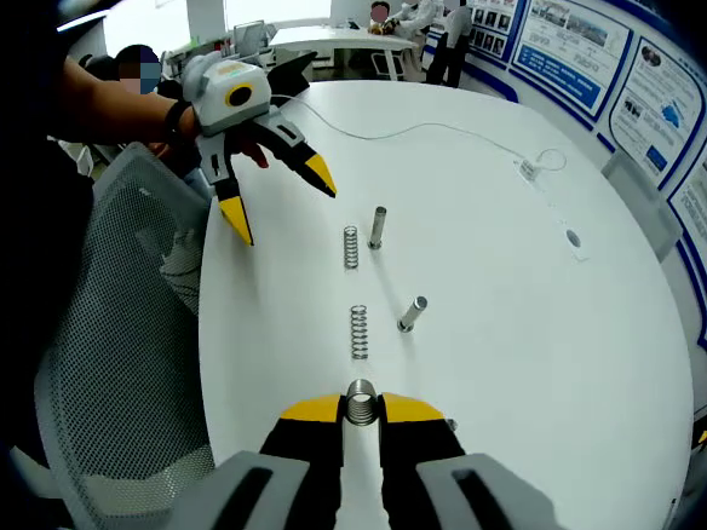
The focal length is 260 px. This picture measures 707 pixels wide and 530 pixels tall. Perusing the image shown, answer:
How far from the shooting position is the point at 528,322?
255 mm

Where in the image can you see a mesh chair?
(127, 292)

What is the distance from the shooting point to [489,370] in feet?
0.74

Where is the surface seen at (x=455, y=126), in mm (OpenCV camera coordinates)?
(239, -333, 508)

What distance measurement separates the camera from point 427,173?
38.8 cm

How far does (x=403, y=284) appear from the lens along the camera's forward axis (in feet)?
0.91

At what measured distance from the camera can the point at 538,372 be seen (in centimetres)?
22.1

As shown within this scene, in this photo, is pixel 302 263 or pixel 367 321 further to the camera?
pixel 302 263

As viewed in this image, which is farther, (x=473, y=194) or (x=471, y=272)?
(x=473, y=194)

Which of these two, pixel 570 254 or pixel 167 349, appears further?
pixel 570 254

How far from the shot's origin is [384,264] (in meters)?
0.29

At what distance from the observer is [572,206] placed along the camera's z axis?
1.305ft

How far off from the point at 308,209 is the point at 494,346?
284mm

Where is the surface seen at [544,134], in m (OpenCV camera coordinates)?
(0.644, -0.457, 0.606)

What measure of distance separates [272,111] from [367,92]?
0.49 m

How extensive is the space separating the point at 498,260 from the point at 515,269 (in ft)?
0.10

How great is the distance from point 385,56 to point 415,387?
8.218 ft

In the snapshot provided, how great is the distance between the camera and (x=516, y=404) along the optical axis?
20.2cm
